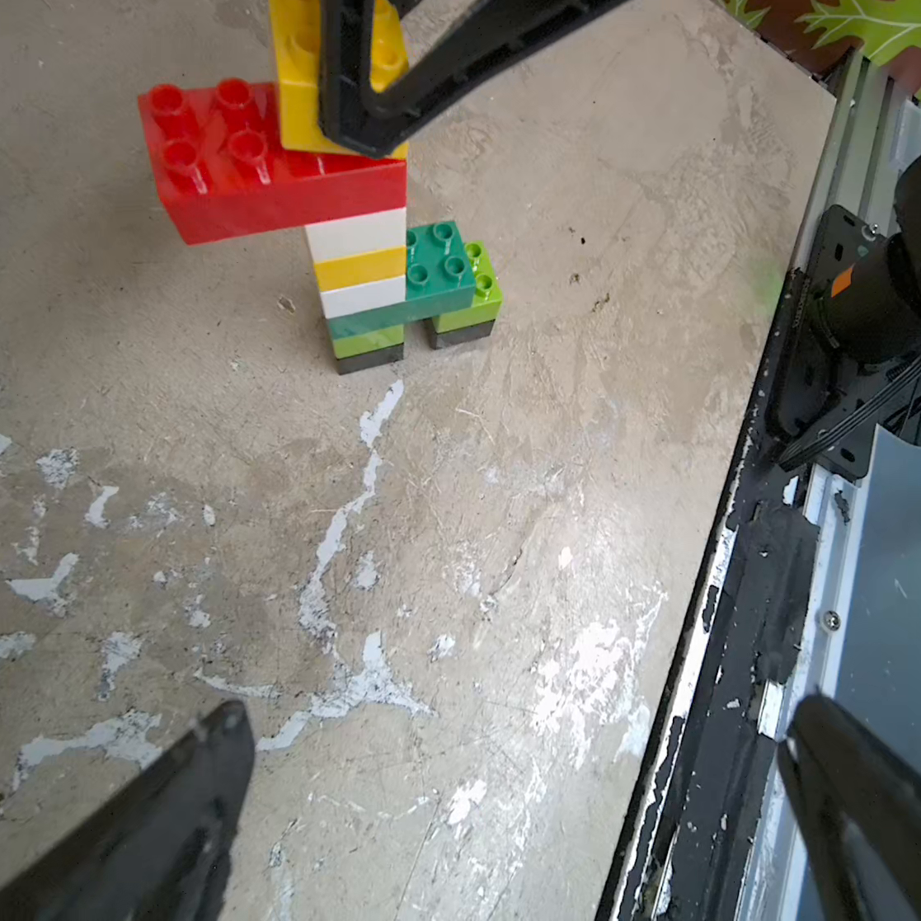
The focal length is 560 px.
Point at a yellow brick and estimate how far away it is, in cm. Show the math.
Pixel: (354, 270)
Edge pixels: (315, 277), (405, 260)
Size in the image = √((405 - 315)² + (277 - 260)²) = 92 px
Physical size ≈ 3.1 cm
Distance from the camera = focal length × physical size / size in the image = 560 × 3.1 / 92 = 18.9 cm
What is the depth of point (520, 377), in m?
0.304
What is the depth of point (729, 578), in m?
0.306
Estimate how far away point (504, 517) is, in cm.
27.7
